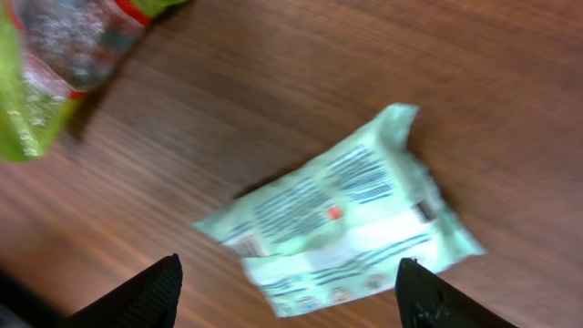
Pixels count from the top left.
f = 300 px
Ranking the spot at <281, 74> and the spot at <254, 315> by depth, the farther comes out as the spot at <254, 315>.
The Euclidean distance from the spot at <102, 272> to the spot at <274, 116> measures 21.7 centimeters.
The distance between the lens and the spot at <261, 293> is 19.9 centimeters.
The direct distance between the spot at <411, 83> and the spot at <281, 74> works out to 6.3 centimeters.
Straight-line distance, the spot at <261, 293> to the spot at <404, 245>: 11.2 centimeters.
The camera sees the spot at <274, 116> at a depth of 16.1 centimeters.
